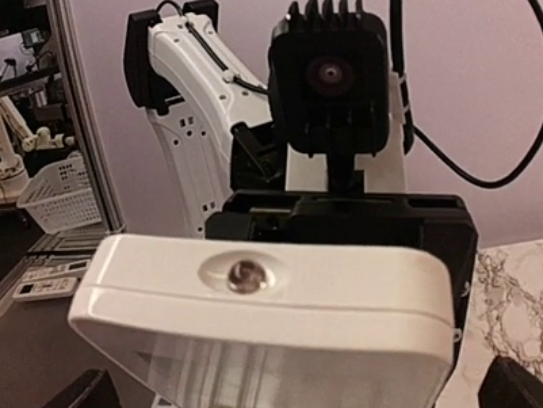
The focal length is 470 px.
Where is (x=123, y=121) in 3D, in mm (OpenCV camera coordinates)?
(-257, -140, 775)

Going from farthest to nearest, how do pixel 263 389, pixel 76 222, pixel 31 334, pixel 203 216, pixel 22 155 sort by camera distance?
pixel 22 155 → pixel 76 222 → pixel 31 334 → pixel 203 216 → pixel 263 389

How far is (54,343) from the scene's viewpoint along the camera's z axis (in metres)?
0.677

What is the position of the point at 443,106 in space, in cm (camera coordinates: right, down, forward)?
(27.8, -15.5, 70.7)

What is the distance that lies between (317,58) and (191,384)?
0.103 m

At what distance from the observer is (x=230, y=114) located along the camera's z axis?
33.8cm

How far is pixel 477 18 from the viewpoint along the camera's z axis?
2.105 feet

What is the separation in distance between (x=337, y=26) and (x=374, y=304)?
0.102 meters

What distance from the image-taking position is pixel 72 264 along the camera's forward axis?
0.872 m

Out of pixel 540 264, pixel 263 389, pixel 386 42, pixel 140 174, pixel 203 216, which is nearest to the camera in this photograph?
pixel 263 389

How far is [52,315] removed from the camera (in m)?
0.749

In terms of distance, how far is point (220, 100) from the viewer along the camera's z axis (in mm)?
348

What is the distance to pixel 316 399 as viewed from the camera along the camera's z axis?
0.235 feet

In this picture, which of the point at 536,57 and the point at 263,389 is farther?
the point at 536,57

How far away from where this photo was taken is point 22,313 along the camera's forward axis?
2.486ft

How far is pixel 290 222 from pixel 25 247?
9.753 ft

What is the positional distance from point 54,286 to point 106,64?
1.355 feet

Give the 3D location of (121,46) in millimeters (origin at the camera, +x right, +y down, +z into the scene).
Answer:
(-252, -256, 717)

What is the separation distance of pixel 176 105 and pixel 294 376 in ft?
1.519

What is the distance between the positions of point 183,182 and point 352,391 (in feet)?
1.591

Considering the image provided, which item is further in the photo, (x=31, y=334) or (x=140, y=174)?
(x=140, y=174)

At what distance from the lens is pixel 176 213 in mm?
841

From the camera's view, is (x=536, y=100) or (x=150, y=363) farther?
(x=536, y=100)
